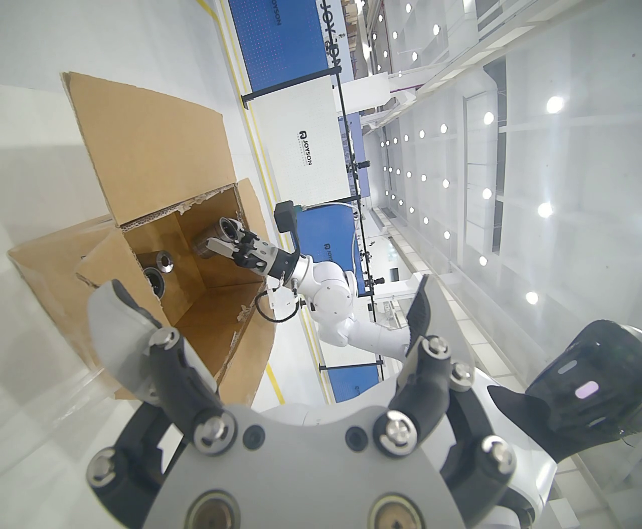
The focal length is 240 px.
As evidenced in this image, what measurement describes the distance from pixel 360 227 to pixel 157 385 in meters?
3.318

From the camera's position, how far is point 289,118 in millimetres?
2750

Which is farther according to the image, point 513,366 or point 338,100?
point 513,366

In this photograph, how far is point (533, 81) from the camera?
3.711 metres

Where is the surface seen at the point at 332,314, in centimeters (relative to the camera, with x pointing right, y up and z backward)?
(5.1, -9.1, -48.3)

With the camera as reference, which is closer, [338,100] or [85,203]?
[85,203]

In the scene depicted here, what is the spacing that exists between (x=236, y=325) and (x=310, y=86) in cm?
302.1

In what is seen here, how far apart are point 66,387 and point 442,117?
7996 millimetres

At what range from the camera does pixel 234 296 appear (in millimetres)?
524

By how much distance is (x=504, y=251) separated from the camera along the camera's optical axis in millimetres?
5079

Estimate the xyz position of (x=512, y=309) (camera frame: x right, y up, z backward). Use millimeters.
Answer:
(4540, -892, -5110)

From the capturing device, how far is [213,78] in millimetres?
2112

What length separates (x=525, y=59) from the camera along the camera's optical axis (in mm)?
3736

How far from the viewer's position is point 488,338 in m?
5.621

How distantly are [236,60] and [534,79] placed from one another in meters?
4.924

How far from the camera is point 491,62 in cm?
436.2

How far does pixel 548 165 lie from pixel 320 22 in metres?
4.381

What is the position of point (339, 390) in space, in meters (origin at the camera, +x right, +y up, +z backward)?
(0.596, -2.213, -4.317)

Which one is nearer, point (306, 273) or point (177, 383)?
point (177, 383)

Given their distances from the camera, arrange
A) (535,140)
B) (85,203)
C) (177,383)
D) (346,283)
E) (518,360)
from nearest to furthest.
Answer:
(177,383), (85,203), (346,283), (535,140), (518,360)

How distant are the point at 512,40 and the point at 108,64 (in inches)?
238.80

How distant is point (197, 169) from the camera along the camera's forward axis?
0.314 m

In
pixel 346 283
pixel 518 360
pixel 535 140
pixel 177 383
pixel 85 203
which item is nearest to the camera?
pixel 177 383
